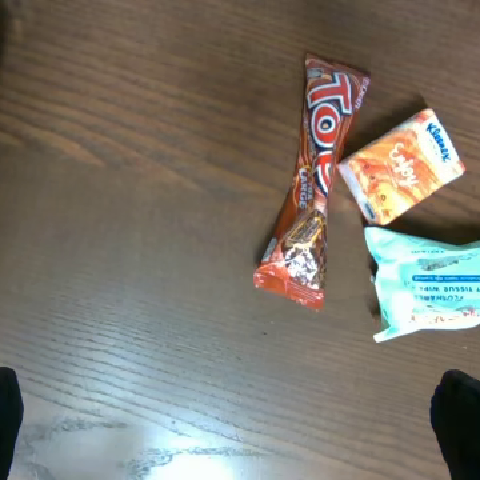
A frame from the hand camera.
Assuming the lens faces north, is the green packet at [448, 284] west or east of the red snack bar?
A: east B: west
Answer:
A
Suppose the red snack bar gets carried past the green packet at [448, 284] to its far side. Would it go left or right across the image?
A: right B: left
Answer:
A
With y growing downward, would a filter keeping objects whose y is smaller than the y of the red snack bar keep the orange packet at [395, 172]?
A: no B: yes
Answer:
B
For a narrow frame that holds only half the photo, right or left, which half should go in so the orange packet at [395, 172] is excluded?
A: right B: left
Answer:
B
